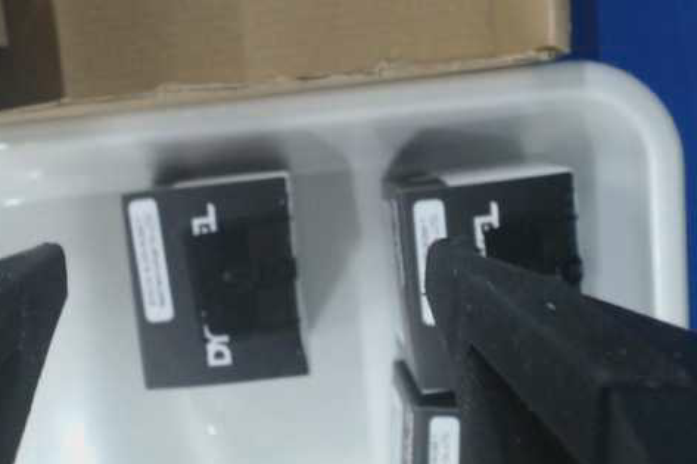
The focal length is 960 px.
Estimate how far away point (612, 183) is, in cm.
29.1
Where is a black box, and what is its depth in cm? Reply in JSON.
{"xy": [220, 279], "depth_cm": 26.5}
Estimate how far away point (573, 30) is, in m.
0.304
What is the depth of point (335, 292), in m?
0.321
